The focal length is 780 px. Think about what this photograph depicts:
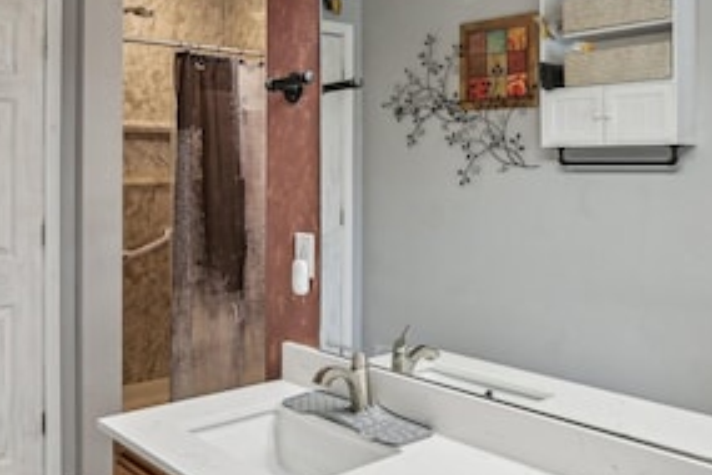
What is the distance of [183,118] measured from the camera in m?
3.38

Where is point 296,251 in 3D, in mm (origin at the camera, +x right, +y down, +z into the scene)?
(-174, 34, 2190)

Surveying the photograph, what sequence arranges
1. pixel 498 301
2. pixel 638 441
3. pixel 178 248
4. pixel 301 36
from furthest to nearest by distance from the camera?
pixel 178 248 > pixel 301 36 > pixel 498 301 > pixel 638 441

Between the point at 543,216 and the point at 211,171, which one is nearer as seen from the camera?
the point at 543,216

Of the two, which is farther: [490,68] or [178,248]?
[178,248]

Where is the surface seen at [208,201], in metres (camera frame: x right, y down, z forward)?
(-0.66, -0.17, 3.41)

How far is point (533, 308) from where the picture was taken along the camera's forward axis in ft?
5.28

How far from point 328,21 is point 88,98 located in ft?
4.73

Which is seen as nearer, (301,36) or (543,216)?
(543,216)

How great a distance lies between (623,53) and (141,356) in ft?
12.0

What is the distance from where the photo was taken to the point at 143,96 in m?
4.36

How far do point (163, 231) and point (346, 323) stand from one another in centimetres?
276

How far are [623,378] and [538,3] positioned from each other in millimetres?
732

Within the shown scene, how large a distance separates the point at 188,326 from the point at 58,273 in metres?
0.62

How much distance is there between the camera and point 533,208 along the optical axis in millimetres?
1584

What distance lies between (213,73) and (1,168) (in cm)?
101

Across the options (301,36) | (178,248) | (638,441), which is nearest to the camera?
(638,441)

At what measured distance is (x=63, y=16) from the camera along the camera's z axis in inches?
119

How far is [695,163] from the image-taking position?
1.36m

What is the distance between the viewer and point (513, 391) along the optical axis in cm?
164

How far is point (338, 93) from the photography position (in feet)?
6.54

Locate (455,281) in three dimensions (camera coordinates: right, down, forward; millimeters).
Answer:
(212, 91, 1745)

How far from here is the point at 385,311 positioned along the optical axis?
1915 millimetres
